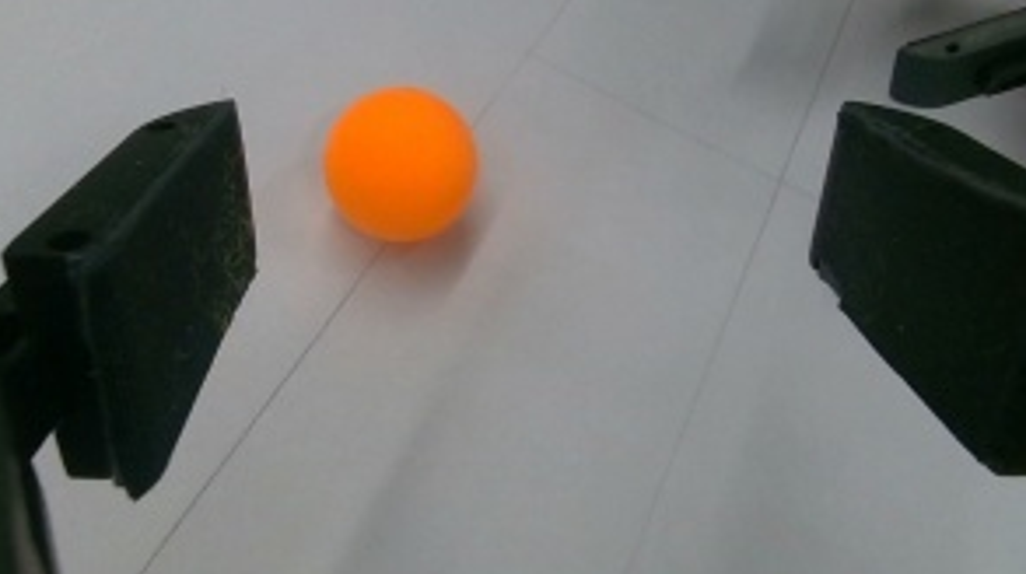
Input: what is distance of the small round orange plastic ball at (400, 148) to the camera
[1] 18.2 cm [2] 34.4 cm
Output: [1] 18.2 cm
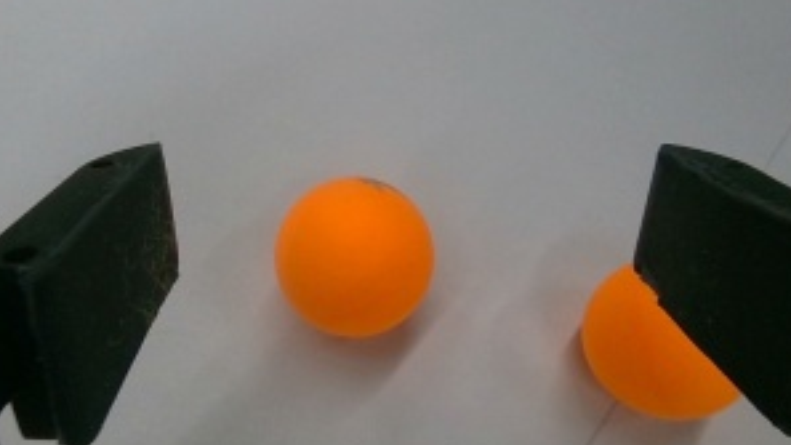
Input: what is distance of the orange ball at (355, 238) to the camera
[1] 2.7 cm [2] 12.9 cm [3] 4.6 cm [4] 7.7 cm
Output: [2] 12.9 cm
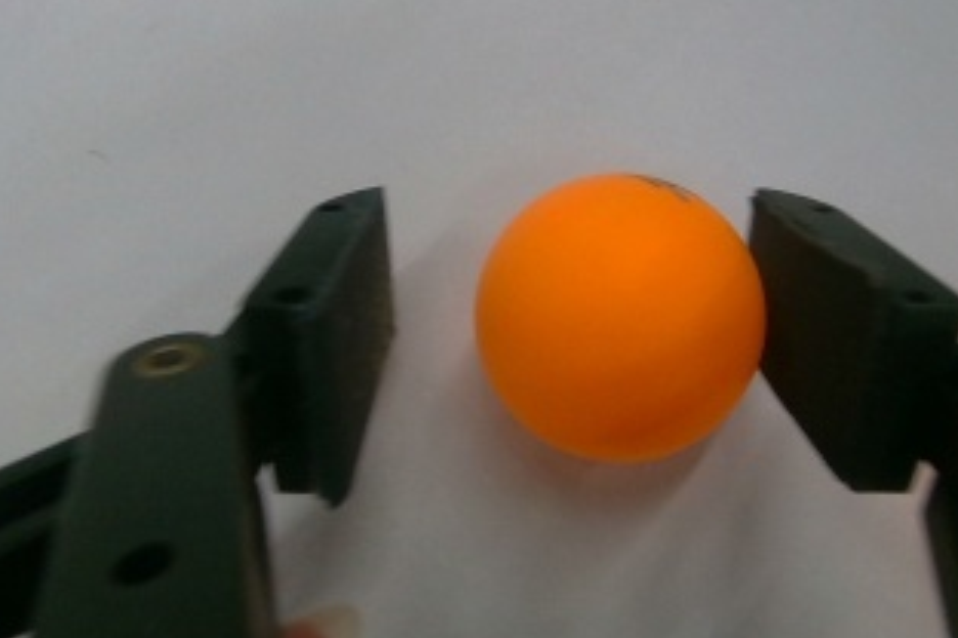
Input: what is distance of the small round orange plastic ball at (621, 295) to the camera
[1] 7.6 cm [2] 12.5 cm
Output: [1] 7.6 cm
